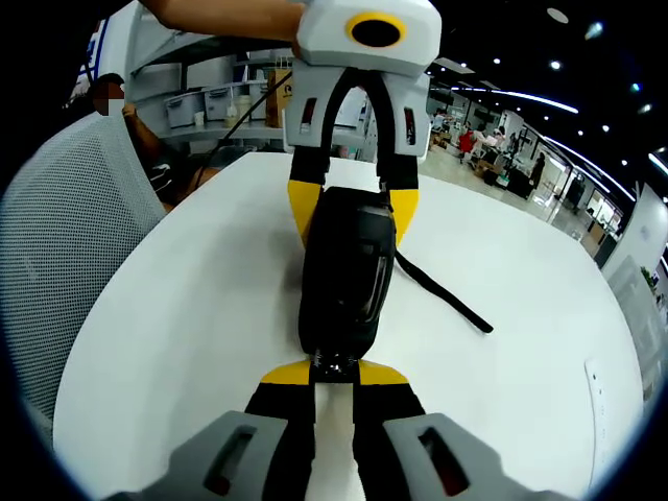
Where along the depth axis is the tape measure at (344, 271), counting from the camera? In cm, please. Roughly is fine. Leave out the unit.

10

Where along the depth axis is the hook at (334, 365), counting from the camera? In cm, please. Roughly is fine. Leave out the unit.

11

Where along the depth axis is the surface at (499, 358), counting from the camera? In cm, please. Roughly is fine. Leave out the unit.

14

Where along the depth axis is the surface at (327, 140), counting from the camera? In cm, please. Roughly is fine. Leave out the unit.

13

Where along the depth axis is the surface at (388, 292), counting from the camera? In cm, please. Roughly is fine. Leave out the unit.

19

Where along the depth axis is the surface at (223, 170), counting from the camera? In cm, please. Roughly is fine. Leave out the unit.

34

